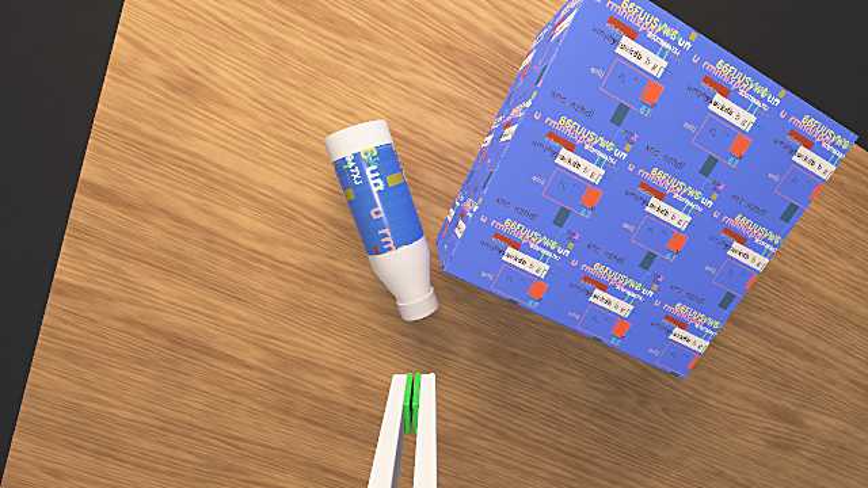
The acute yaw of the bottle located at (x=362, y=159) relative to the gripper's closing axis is 74°.
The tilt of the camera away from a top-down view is 14°.
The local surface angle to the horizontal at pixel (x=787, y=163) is 0°.
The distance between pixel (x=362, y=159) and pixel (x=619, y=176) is 15 centimetres.
